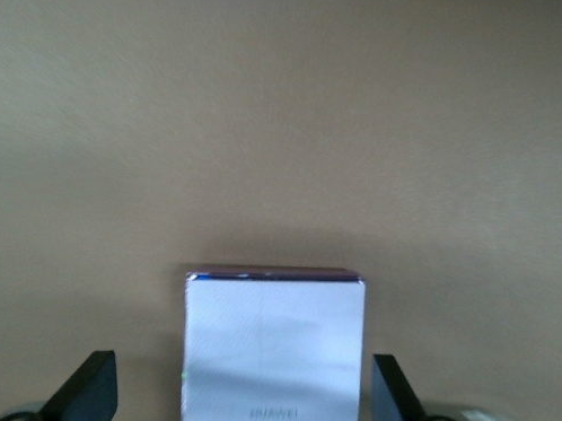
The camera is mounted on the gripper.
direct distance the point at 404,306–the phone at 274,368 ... 6.6 cm
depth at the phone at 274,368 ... 18.4 cm
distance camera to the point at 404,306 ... 20.1 cm
